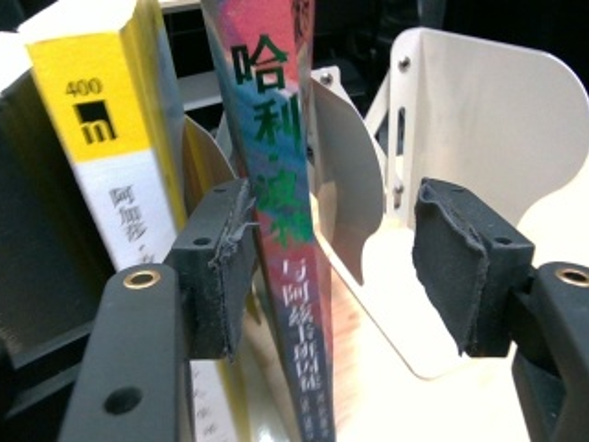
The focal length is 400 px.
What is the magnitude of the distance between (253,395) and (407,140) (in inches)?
8.49

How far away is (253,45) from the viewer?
83 mm

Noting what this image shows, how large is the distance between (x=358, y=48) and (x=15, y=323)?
6.065 ft

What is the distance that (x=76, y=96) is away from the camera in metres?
0.084

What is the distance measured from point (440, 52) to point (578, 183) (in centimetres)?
25.0

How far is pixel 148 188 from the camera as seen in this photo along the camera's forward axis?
0.097 meters

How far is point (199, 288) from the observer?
7.8 cm

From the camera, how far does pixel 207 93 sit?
188.8cm

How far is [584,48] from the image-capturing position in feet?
3.324

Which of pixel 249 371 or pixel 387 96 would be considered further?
pixel 387 96

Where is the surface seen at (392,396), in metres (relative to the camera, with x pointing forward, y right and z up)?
(0.238, 0.059, -0.106)

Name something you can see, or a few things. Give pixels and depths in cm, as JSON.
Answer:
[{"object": "yellow book", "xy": [116, 139], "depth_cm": 9.0}, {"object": "colourful book", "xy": [280, 212], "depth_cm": 10.1}, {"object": "white metal bookend", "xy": [481, 118], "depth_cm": 24.3}]

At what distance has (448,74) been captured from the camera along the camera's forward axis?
0.260 m

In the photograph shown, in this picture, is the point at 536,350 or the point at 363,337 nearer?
the point at 536,350

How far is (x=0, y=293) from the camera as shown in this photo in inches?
4.12

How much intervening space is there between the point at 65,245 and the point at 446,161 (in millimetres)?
252

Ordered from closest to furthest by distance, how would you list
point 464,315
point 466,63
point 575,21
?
point 464,315, point 466,63, point 575,21

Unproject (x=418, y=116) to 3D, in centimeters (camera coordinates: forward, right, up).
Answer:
(30.0, 9.4, 7.9)
